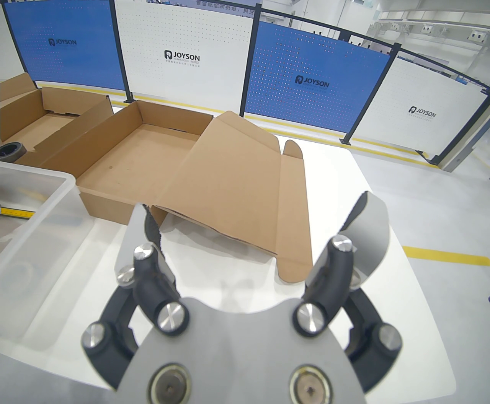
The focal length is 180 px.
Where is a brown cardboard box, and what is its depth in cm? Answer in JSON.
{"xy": [222, 173], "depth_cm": 35.1}
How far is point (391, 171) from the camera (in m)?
2.117
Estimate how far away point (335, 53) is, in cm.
184.0
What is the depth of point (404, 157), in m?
2.428
